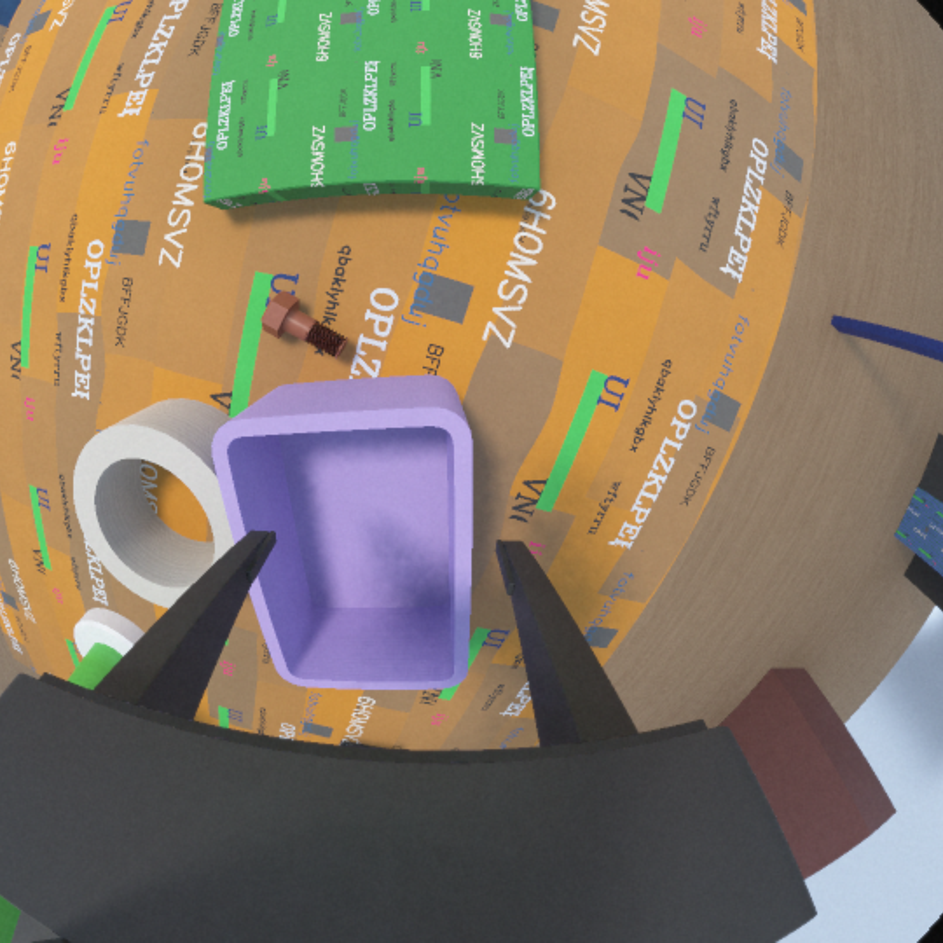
What horizontal-and-vertical displacement aligns the gripper with the bolt located at x=301, y=325? I need it in cm.
Answer:
4.3 to the left and 6.4 up
Gripper needs to face point x=790, y=213. What's the shift across and up/down? I need it in cm.
Answer:
23.5 to the right and 15.8 up
Align with the roll of tape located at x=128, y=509: left or right?
Answer:
left
my fingertips and the bin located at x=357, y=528, less than 5 centimeters apart?
Answer:
nope
Does the end effector have to travel left to line up with point x=278, y=509?
Answer:
yep
Need the left-right offset of the box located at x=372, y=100 wrt the fingertips. I need it in cm.
Answer:
0.9 to the left
